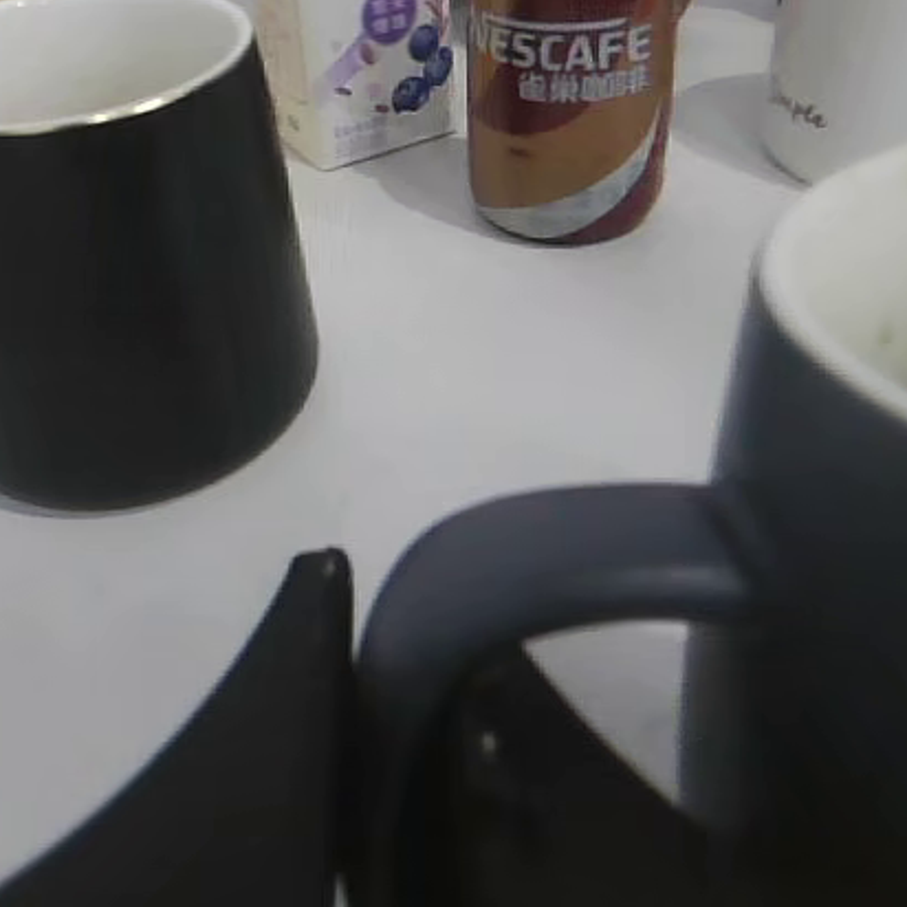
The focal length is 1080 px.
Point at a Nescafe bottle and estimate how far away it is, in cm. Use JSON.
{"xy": [571, 31], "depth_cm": 27.5}
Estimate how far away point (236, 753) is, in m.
0.078
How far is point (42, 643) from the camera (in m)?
0.201
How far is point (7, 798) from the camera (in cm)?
17.6
